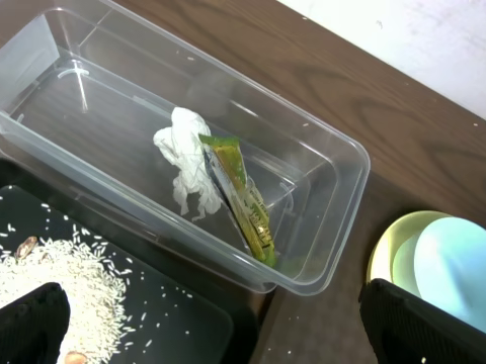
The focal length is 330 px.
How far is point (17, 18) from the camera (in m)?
0.273
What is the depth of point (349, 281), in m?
0.337
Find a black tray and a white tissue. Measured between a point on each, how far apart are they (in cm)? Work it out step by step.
Black tray: pixel (211, 313), depth ~ 29.8 cm
White tissue: pixel (176, 141), depth ~ 31.1 cm
Gap in the image plane ~ 16.2 cm
Depth gap = 31.1 - 29.8 = 1.3 cm
Distance = sqrt(gap in the image plane**2 + depth gap**2) = sqrt(16.2**2 + 1.3**2) = 16.3 cm
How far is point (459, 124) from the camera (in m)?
0.453
